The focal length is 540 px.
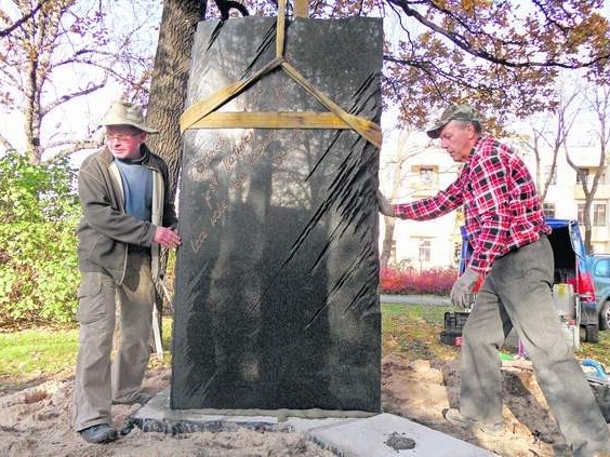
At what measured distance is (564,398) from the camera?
111 inches

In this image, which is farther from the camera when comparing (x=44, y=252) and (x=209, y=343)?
(x=44, y=252)

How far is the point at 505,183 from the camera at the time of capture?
3.06 m

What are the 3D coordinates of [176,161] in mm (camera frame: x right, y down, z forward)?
(-1381, -723, 5802)

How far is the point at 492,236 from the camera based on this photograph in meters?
3.01

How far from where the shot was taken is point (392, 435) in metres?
2.62

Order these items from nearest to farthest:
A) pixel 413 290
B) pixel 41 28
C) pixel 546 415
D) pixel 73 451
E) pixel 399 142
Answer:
pixel 73 451 < pixel 546 415 < pixel 41 28 < pixel 413 290 < pixel 399 142

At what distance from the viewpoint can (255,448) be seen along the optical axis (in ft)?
8.45

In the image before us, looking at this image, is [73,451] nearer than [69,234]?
Yes

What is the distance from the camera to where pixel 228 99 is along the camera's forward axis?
3.12 metres

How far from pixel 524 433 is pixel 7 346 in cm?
629

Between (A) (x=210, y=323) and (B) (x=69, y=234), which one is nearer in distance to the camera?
(A) (x=210, y=323)

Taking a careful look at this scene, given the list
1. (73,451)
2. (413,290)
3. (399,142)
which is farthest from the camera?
(399,142)

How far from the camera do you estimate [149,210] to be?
3.41 m

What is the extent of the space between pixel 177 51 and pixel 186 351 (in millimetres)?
3823

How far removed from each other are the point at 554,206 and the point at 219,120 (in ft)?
138

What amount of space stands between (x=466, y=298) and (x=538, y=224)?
611 mm

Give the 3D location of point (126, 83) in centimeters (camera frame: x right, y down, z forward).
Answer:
(-538, -435, 1620)

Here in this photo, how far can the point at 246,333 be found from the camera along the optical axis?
3.07 metres

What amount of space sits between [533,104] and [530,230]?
854cm

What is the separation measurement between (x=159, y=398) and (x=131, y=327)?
18.8 inches

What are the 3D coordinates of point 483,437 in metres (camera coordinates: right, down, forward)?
(1.03, 1.20, 3.06)

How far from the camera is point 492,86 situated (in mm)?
9645
